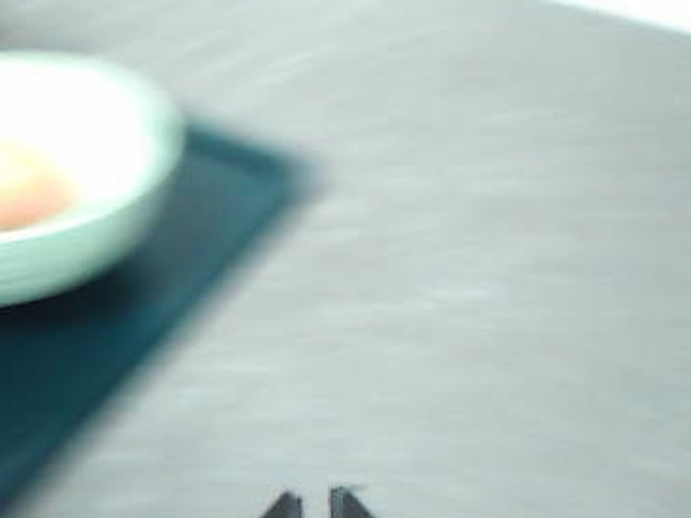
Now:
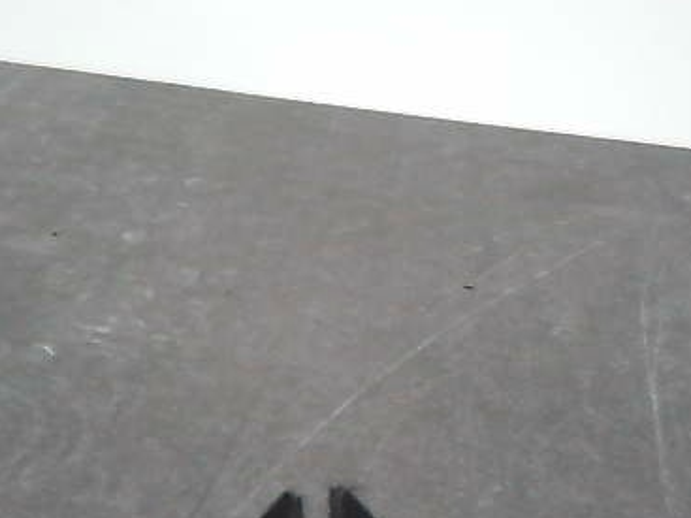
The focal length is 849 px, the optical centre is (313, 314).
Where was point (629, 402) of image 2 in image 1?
out of view
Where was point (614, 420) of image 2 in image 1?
out of view
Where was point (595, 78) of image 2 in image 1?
out of view
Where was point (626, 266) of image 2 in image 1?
out of view
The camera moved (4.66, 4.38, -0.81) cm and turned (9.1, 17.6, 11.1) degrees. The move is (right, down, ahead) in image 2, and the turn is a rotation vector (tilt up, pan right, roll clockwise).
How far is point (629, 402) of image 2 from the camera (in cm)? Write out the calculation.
Same point in image 1: out of view, so can't triangulate
Depth ≈ 38.8 cm
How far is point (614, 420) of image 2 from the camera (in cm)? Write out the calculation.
Same point in image 1: out of view, so can't triangulate
Depth ≈ 37.3 cm
